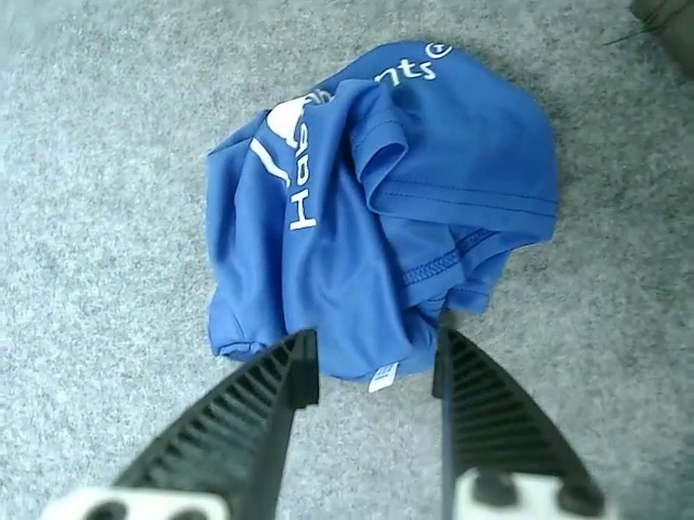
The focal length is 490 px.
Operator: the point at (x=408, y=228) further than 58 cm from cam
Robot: No.
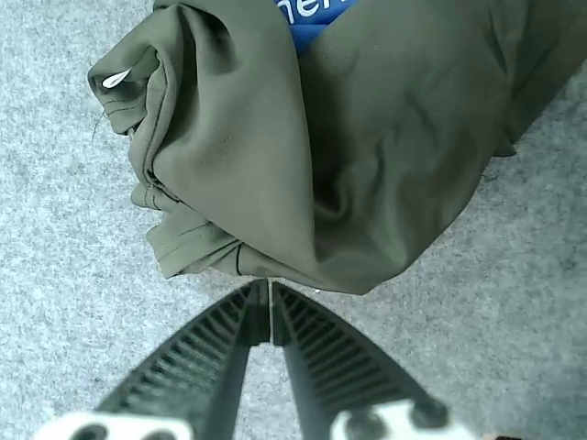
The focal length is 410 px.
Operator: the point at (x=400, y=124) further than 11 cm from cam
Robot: Yes.
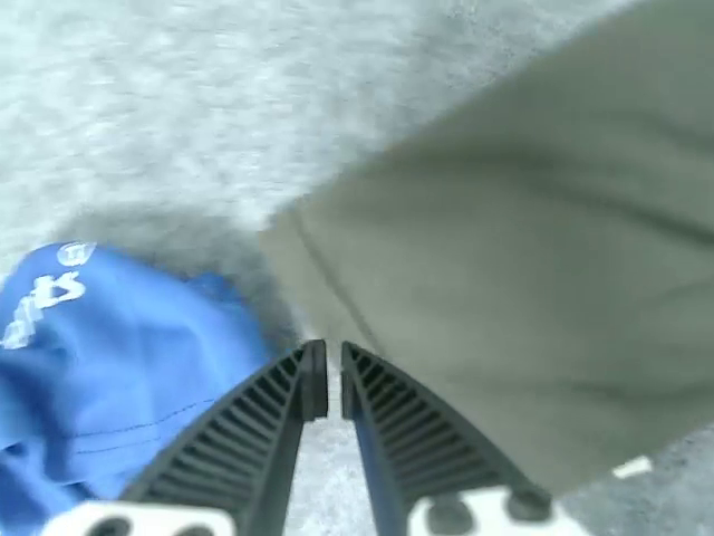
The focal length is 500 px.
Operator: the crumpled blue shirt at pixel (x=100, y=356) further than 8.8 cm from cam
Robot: Yes.
